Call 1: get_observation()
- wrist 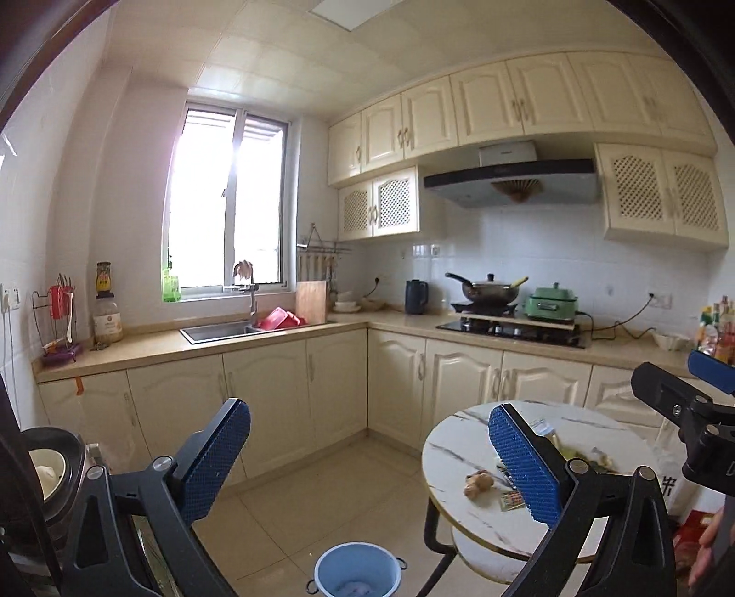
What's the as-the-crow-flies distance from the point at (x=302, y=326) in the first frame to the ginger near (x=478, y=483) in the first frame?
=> 1.22 m
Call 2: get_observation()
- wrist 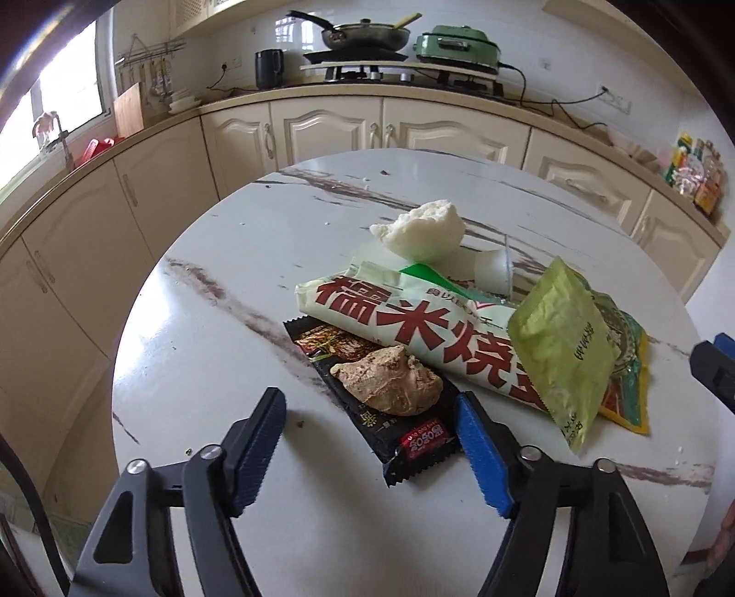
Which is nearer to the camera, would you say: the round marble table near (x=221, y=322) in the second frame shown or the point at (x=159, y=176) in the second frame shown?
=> The round marble table near (x=221, y=322) in the second frame shown
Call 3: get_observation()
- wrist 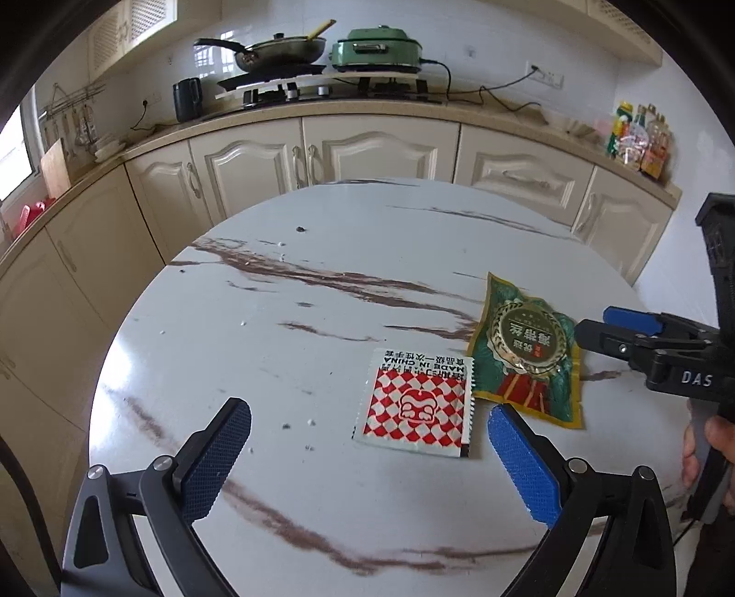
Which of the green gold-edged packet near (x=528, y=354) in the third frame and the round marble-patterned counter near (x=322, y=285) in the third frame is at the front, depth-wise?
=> The green gold-edged packet
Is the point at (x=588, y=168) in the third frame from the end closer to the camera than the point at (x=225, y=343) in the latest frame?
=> No
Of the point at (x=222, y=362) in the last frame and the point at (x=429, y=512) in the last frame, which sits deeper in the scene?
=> The point at (x=222, y=362) in the last frame
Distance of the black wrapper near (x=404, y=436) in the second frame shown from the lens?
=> 0.10 m
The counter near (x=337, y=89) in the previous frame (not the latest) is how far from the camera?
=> 0.63 m
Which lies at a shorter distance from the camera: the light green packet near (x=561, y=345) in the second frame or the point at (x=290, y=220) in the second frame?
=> The light green packet near (x=561, y=345) in the second frame
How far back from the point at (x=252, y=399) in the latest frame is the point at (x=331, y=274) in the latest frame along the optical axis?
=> 0.08 m
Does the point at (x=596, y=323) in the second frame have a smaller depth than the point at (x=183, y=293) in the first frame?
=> Yes
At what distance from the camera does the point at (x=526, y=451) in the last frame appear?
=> 0.08 m
